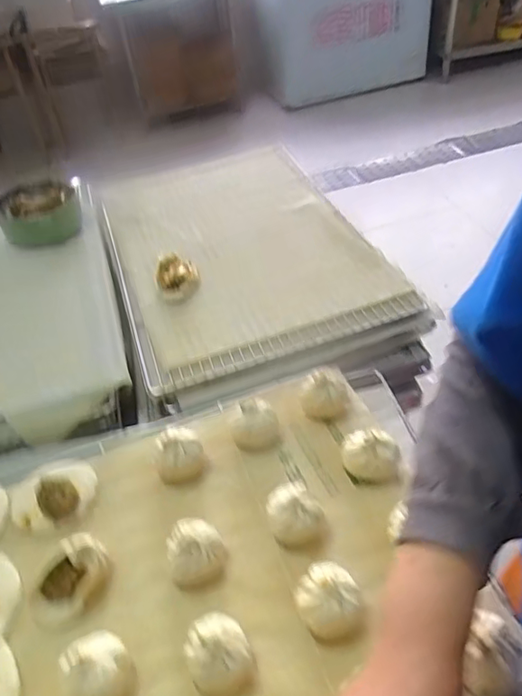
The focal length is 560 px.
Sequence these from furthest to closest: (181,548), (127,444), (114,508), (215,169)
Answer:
(215,169)
(127,444)
(114,508)
(181,548)

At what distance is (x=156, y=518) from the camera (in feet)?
1.986

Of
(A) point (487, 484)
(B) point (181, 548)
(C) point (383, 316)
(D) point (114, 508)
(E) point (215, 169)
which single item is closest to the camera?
(A) point (487, 484)

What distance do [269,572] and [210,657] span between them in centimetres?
10.1

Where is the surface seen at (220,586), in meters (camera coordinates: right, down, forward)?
(-0.038, 0.225, 0.531)

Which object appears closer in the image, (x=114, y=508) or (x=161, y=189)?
(x=114, y=508)

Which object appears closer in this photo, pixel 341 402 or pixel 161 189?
pixel 341 402

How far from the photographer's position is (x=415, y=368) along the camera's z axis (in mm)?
774

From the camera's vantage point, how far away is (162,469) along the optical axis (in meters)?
0.618

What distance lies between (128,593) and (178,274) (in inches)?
19.20

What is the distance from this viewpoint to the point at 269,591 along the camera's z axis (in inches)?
20.42

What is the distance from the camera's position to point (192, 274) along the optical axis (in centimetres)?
87.7

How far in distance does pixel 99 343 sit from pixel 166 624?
40.6cm

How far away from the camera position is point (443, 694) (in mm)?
315

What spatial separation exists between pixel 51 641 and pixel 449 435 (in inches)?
15.98

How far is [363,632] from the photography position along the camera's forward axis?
484 millimetres

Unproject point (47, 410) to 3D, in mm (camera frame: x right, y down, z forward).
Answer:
(-266, 78, 695)

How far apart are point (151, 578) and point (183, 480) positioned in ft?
0.344

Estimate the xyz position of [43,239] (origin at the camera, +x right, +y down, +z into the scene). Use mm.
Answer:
(-392, -196, 1001)

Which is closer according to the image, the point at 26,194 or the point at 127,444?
the point at 127,444

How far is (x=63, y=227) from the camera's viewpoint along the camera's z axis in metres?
1.006

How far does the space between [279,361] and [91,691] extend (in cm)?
42.2

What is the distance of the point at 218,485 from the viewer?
0.633m
